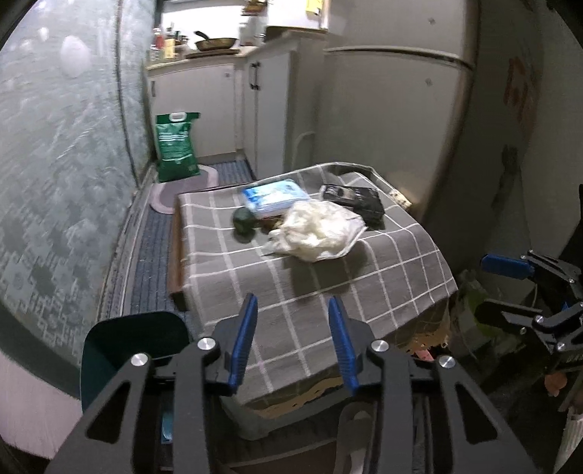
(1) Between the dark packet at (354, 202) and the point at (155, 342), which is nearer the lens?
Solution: The dark packet at (354, 202)
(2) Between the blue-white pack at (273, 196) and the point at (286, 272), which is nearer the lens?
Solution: The point at (286, 272)
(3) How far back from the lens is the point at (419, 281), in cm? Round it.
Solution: Around 22 cm
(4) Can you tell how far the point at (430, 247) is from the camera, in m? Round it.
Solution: Around 0.24 m
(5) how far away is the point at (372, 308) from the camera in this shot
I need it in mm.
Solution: Around 199 mm
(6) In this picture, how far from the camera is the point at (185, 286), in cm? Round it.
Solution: Around 17 cm
